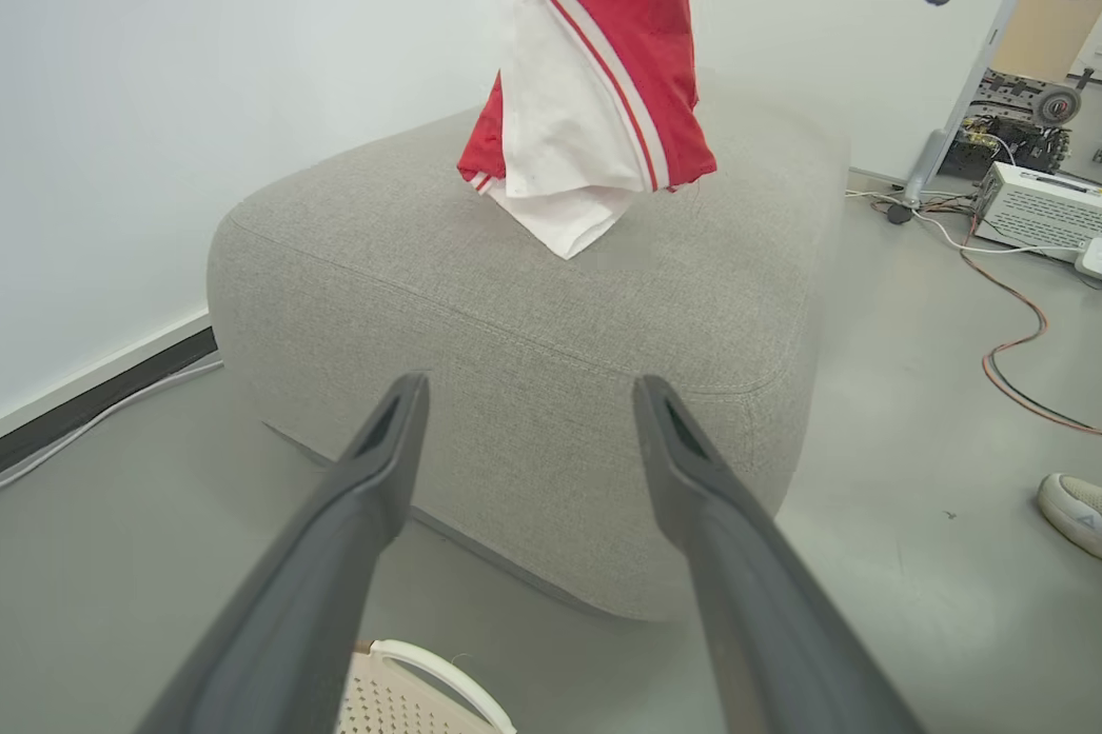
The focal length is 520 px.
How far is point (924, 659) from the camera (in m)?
0.50
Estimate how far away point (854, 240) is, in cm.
129.1
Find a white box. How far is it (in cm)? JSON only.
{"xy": [1050, 205], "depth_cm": 122.5}
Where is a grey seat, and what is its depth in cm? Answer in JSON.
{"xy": [513, 317], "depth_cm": 35.4}
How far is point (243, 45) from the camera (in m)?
0.64
